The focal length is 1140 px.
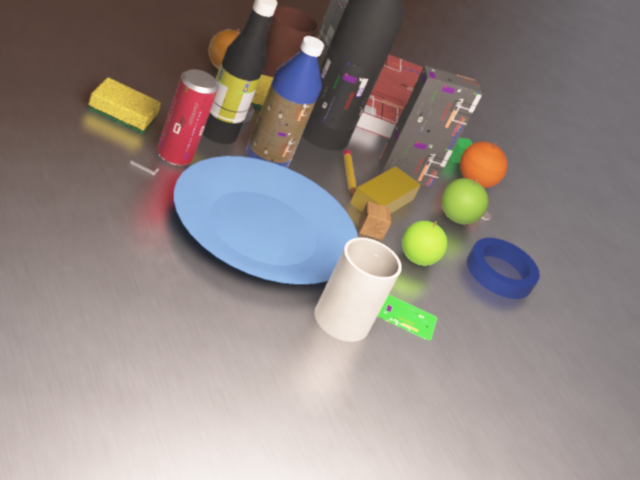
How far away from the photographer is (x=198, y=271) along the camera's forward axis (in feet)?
4.79

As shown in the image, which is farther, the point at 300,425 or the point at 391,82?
the point at 391,82

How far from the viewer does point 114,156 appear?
5.201 ft

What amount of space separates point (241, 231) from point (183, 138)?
0.520 ft

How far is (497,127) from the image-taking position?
2.06 meters

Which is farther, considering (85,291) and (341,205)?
(341,205)

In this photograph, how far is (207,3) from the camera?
6.663 ft

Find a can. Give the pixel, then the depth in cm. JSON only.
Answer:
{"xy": [187, 117], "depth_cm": 156.7}

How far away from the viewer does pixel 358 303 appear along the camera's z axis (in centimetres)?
142.0

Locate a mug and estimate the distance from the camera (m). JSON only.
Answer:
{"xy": [357, 289], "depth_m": 1.409}

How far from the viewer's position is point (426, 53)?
2.19 m

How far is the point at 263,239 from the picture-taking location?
1.55 meters

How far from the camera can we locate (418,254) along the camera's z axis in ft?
5.29

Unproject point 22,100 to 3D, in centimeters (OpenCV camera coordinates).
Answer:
(-41.9, -19.7, 160.9)

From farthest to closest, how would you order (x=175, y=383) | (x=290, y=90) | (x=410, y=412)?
(x=290, y=90) > (x=410, y=412) > (x=175, y=383)

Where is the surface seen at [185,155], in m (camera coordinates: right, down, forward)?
(-0.189, -0.119, 1.608)

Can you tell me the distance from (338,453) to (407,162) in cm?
61.5

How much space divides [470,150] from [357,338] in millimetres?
506

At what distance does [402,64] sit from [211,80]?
1.891 feet
